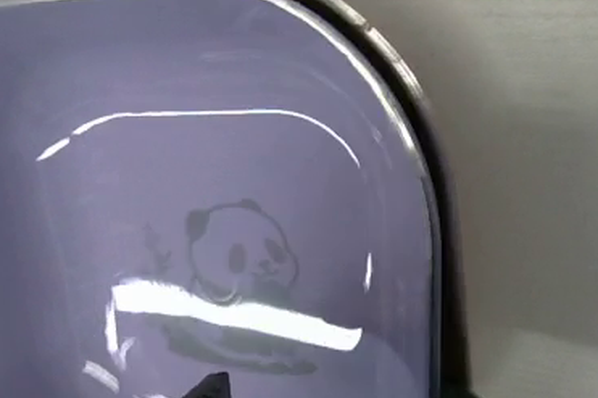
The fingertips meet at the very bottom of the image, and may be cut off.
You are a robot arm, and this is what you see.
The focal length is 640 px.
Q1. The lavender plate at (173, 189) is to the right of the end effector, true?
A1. No.

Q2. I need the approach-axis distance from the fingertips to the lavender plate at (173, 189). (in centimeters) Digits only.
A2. 5.4

